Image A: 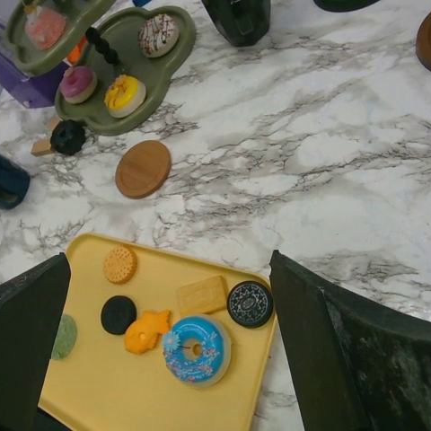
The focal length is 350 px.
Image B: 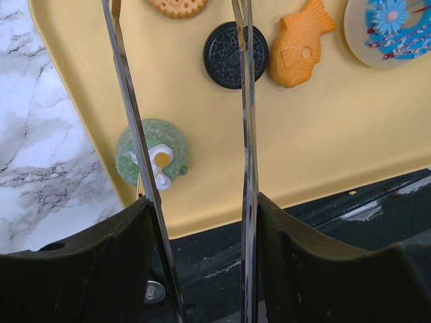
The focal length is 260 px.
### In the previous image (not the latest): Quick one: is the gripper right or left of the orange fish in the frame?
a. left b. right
b. right

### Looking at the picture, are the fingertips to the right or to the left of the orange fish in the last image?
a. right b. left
b. left

